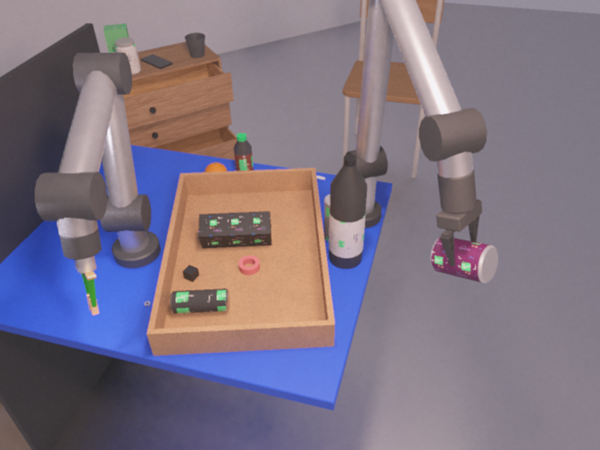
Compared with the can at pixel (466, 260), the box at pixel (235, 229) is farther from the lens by 0.39 meters.
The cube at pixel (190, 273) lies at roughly 1.36 meters from the camera.
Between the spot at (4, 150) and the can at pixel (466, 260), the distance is 1.15 meters.
